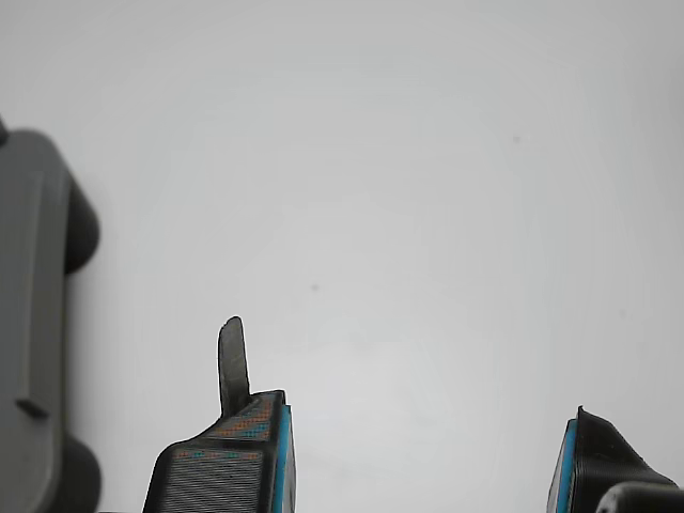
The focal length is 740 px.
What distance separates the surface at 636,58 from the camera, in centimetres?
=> 36.6 centimetres.
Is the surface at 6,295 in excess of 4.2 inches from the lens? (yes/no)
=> Yes.
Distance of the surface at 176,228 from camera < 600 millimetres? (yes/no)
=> Yes.
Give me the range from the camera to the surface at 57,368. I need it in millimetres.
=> 245 millimetres.
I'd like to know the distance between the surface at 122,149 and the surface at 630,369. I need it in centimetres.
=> 26.0 centimetres.
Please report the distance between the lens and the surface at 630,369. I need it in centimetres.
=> 29.1 centimetres.
